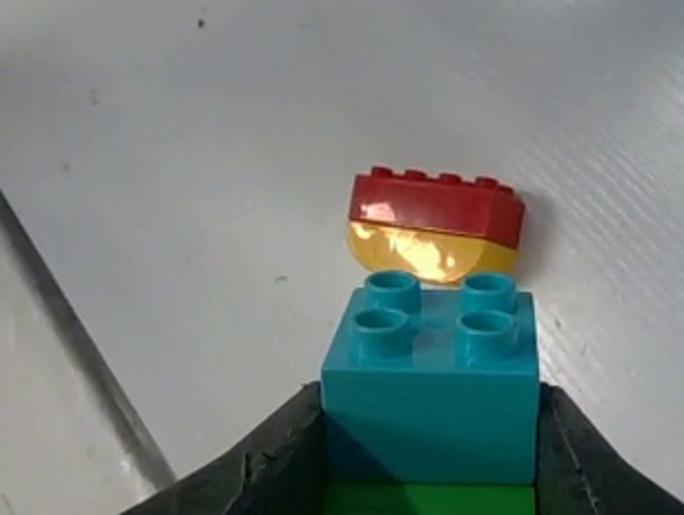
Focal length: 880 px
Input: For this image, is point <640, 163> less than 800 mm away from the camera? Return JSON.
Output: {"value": true}
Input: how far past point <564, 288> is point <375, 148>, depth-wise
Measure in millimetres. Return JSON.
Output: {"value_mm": 57}
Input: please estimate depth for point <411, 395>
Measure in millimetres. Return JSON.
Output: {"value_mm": 124}
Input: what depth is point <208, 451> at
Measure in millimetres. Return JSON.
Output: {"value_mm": 429}
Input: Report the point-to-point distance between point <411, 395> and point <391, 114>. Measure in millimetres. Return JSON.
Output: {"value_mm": 282}
